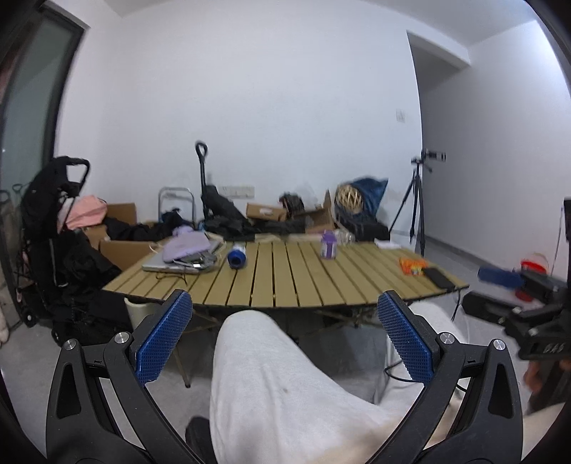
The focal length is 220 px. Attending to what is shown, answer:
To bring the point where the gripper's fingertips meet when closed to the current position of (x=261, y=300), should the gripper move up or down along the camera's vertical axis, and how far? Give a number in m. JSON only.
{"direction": "down", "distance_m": 0.145}

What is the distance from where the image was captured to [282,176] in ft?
4.891

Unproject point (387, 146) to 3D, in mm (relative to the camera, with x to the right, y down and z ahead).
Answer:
(811, -636, 1502)

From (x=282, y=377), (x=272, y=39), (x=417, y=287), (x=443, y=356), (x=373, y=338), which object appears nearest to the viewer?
(x=443, y=356)

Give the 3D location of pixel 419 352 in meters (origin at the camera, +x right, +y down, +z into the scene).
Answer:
(0.049, 0.045, 0.059)

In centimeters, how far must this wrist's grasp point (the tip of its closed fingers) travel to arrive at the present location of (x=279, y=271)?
57.9

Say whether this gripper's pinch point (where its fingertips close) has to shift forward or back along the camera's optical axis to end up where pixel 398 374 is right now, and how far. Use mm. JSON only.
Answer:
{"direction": "forward", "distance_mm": 158}

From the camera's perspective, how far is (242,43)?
4.176 feet

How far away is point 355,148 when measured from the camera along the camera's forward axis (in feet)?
4.895

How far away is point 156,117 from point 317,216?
4.613ft

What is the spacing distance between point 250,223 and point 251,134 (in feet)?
2.216

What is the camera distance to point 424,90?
2.269m

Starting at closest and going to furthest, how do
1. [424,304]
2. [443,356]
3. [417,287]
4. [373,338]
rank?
[443,356], [424,304], [417,287], [373,338]

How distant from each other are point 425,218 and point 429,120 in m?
1.394

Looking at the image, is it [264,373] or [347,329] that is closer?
[264,373]

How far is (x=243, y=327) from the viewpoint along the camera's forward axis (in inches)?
13.85

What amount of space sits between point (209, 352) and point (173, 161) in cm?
127.6

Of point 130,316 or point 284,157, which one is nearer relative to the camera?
point 130,316

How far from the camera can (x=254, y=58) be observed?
1314mm

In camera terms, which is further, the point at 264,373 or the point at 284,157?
the point at 284,157

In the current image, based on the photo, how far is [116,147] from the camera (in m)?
1.320

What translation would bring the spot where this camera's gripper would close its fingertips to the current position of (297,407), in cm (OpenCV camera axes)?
(1.7, 18.1, 6.8)

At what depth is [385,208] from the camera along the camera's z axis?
158.0cm

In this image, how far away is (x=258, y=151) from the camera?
1.452 meters

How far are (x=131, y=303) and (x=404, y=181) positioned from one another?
76.57 inches

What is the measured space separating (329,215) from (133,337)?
1.175m

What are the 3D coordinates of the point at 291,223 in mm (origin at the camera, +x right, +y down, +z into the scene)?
(33, -20, 1048)
